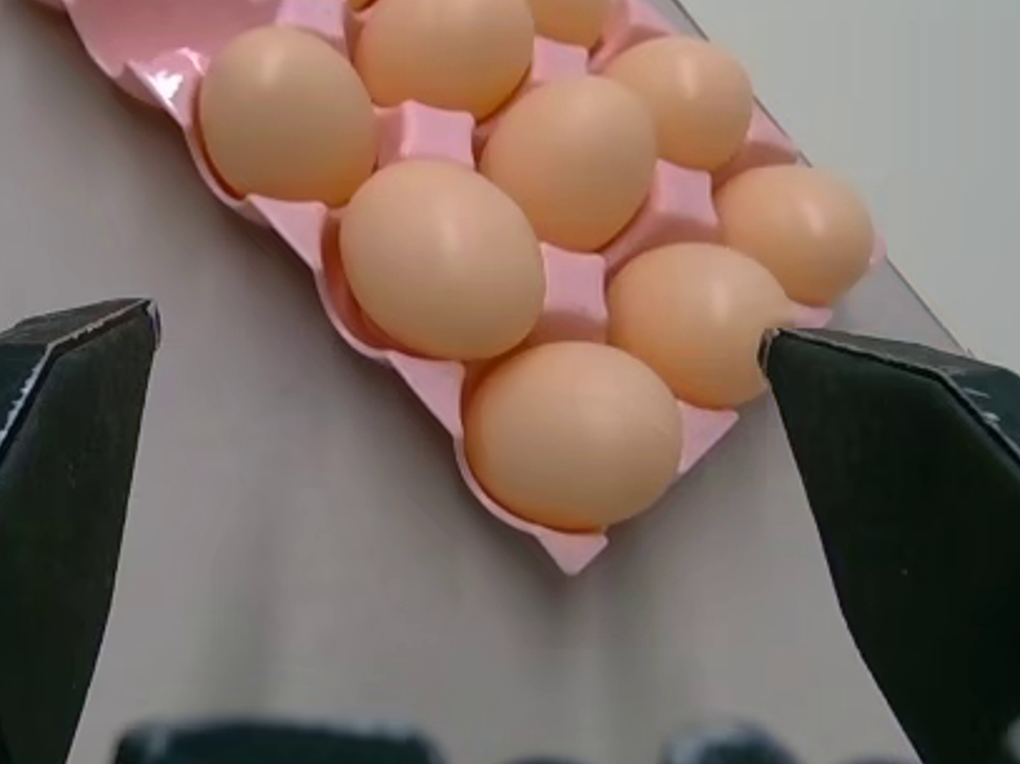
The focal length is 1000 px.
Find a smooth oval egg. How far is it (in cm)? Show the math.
Pixel: (286, 111)
Endpoints: (200, 104), (374, 122)
Apparent span = sqrt((374 - 200)^2 + (122 - 104)^2) = 175 px
Real span ≈ 3.8 cm
Depth = focal length * real span / apparent span = 1000 * 3.8 / 175 = 21.7 cm
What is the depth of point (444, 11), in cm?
23.6
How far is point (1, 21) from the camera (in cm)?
25.7
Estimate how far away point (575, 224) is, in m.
0.226
